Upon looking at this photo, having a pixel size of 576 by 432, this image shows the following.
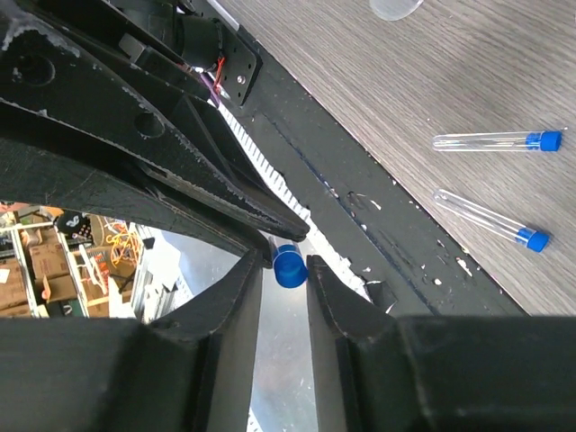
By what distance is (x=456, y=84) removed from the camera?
267 millimetres

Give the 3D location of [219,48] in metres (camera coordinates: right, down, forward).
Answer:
(-0.094, -0.223, 0.467)

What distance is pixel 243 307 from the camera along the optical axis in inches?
3.42

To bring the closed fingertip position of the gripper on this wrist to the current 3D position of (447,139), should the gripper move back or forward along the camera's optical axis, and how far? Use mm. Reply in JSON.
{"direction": "forward", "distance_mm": 128}

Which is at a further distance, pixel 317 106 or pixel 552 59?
pixel 317 106

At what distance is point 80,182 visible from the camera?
11.2 centimetres

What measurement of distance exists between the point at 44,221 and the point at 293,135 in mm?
4575

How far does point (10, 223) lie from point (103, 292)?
5.877ft

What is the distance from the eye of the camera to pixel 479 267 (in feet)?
0.902

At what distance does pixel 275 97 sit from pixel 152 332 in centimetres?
41.2

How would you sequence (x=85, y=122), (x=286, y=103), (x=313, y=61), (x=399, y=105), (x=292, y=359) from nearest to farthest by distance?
(x=85, y=122), (x=399, y=105), (x=313, y=61), (x=286, y=103), (x=292, y=359)

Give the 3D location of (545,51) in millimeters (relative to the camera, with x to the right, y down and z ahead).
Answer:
(164, -105, 223)

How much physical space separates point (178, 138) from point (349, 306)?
0.078 m

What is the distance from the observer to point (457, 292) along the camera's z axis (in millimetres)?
291

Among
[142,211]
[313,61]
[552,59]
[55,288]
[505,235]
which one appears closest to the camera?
[142,211]

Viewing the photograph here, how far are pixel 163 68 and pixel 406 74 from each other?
0.739 feet

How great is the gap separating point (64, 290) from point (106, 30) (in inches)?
160.51

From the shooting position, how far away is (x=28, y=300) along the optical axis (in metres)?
3.339

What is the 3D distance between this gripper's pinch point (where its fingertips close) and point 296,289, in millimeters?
307

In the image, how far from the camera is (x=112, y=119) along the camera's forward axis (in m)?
0.105

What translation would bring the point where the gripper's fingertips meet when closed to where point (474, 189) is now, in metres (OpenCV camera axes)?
(0.145, -0.038, 0.119)

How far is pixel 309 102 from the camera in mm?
384

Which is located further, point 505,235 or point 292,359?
point 292,359

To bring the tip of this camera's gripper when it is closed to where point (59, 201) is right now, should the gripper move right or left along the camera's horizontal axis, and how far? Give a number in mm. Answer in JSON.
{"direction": "left", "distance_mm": 71}

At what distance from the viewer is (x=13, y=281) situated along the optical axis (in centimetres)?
342.9

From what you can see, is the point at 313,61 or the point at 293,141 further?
the point at 293,141

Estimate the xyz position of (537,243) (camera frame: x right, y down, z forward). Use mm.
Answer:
(166, 19, 233)
